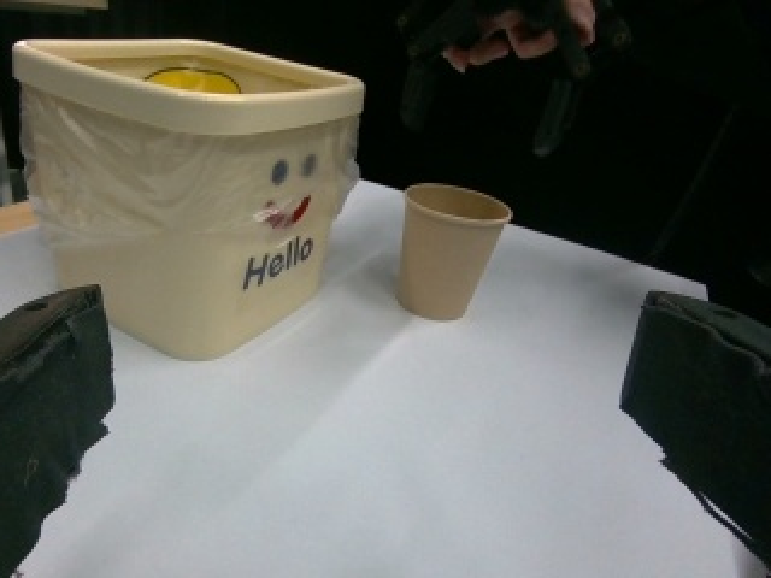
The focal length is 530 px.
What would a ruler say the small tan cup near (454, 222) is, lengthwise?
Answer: 9.9 centimeters
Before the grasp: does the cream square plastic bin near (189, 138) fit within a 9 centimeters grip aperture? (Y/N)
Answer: N
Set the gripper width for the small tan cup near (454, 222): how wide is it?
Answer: 5.8 centimeters
